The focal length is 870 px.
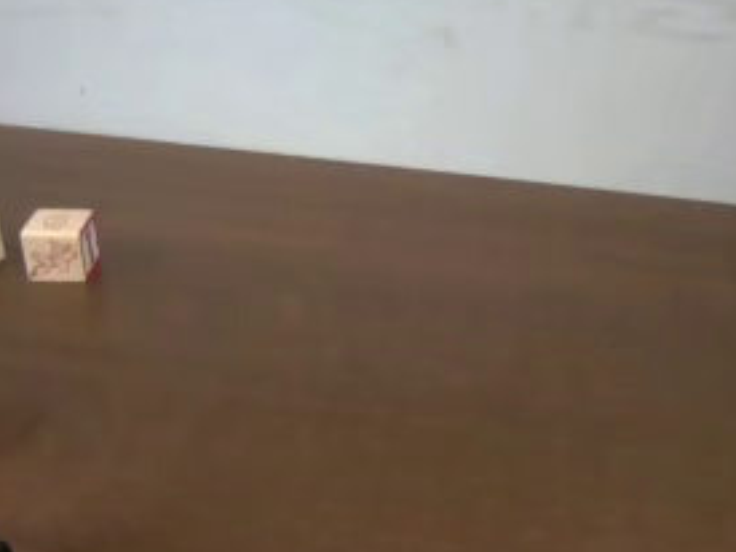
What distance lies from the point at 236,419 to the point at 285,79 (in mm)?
312

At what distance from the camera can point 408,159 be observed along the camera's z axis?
632mm

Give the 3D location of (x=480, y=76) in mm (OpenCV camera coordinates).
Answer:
(78, -136, 589)

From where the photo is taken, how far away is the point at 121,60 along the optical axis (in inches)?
25.36

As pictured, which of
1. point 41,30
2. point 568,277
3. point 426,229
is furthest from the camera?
point 41,30

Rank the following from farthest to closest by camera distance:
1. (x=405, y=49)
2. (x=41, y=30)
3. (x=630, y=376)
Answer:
(x=41, y=30)
(x=405, y=49)
(x=630, y=376)

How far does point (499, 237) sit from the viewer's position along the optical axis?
539 millimetres

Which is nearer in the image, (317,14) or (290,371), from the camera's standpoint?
(290,371)

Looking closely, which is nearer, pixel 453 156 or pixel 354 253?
pixel 354 253

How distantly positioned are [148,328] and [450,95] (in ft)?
0.897

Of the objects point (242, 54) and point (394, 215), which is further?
point (242, 54)

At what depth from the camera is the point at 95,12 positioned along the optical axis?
630 mm

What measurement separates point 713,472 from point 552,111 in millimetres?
305

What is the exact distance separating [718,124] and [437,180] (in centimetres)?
19.5

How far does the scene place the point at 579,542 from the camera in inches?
12.70

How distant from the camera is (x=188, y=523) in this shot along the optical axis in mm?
332

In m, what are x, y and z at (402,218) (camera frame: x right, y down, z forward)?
(0.024, -0.037, 0.559)

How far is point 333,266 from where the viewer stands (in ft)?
1.655

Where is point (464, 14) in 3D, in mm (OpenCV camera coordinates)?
(65, -173, 571)

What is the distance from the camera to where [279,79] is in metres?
0.624

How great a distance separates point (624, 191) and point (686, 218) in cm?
5.4

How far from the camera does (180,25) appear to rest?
62.2 centimetres

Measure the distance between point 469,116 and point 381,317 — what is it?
20.9 cm
